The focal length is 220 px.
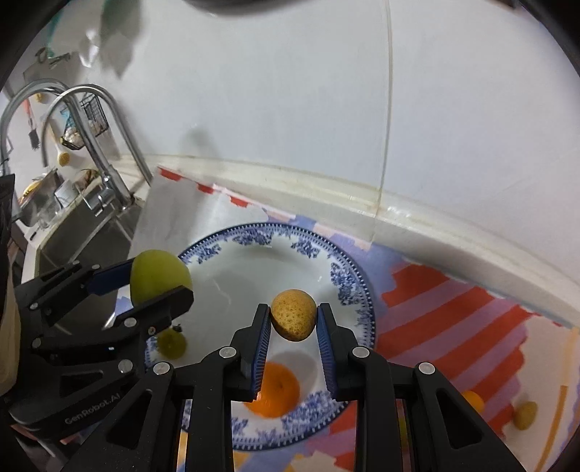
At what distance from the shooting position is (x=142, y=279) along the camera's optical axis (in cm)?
11.8

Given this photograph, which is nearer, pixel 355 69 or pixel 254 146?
pixel 355 69

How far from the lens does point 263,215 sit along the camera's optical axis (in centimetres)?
25.3

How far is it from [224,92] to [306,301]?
0.219 meters

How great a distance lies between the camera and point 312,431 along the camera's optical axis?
0.115 metres

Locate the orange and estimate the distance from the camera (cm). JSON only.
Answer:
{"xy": [277, 393], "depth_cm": 11.9}

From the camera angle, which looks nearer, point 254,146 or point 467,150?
point 467,150

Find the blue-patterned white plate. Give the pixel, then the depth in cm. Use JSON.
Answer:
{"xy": [347, 283], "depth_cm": 19.0}

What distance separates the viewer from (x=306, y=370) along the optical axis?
0.504ft

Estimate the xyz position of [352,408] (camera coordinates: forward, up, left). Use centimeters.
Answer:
(13.3, -11.9, -4.4)

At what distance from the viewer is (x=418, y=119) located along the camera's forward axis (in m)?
0.121

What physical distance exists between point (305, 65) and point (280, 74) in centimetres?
2.6

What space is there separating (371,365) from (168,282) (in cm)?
12.9

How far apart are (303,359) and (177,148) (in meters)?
0.354

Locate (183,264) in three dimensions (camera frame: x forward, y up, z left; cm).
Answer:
(15.1, -1.1, 8.1)

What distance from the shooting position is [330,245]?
217mm

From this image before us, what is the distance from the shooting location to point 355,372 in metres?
0.067

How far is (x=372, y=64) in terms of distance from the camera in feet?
0.350

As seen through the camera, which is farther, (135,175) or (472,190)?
(135,175)
